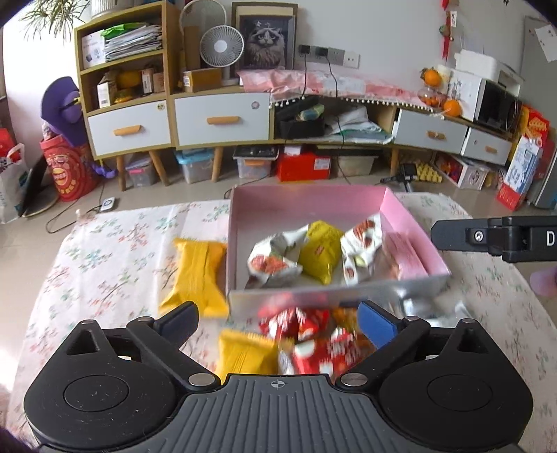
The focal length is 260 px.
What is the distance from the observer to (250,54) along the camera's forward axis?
0.92m

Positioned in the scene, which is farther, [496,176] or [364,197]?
[496,176]

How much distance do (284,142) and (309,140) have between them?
3.90 inches

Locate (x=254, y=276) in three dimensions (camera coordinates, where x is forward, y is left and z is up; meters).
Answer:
(0.259, 0.025, -0.035)

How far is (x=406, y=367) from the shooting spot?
61 millimetres

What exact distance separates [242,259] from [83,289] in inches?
8.71

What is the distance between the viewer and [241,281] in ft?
0.94

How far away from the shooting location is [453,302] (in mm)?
273

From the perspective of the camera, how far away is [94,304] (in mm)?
252

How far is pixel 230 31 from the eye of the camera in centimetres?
74.0

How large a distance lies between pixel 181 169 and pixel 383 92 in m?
0.96

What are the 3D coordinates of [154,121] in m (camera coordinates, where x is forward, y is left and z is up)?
(0.833, 0.473, 0.455)

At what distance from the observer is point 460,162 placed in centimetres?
115.3

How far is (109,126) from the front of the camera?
79.3 cm

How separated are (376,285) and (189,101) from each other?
0.90 meters

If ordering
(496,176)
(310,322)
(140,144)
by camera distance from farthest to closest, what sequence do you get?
(496,176) > (140,144) > (310,322)

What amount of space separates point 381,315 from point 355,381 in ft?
0.17

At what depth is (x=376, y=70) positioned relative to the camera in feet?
3.42

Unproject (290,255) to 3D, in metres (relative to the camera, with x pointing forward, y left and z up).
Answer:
(0.270, -0.012, -0.015)

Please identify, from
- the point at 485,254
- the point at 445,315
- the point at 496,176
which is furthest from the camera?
the point at 496,176

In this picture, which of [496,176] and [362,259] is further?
[496,176]

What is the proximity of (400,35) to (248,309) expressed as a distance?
1446 mm
